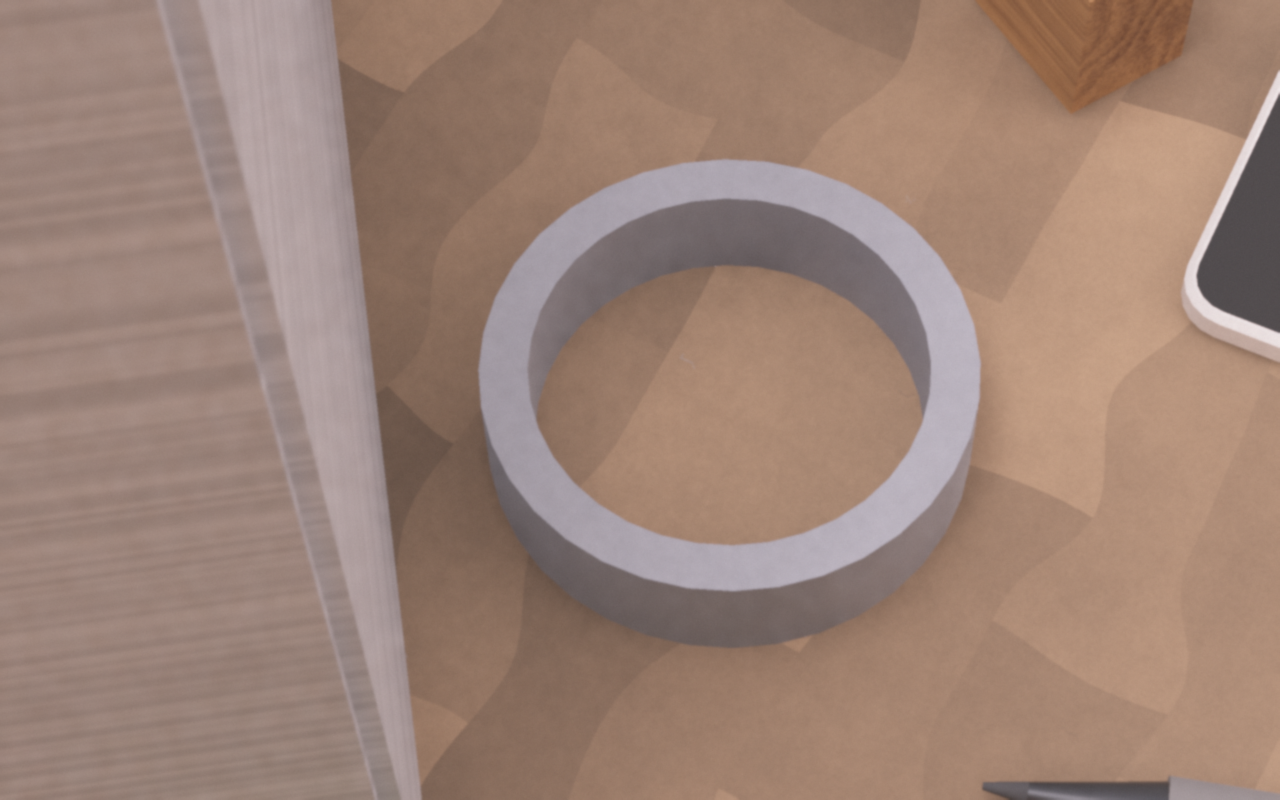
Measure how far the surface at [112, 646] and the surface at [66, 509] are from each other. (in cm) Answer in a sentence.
It comes to 4 centimetres.
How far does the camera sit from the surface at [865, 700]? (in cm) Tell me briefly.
Depth: 54 centimetres.
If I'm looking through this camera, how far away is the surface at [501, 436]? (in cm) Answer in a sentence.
It's roughly 54 centimetres from the lens.
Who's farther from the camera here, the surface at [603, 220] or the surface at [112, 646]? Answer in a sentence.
The surface at [603, 220] is the farther one.
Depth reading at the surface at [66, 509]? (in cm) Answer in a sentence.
That's 36 centimetres.
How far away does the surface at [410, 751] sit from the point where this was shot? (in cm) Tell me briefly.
Roughly 51 centimetres.
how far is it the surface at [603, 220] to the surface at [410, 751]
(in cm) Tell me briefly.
Roughly 11 centimetres.
